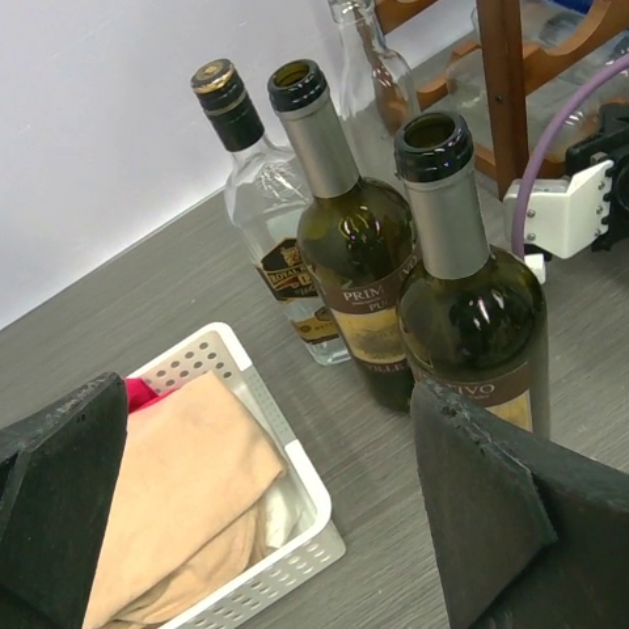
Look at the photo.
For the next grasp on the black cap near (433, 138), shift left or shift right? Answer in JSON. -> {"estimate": "right"}
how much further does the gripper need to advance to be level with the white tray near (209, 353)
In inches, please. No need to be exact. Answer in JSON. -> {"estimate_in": 8}
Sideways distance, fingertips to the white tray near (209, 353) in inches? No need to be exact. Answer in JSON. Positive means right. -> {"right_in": -2}
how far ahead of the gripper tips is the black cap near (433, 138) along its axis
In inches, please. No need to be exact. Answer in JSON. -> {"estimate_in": 4}
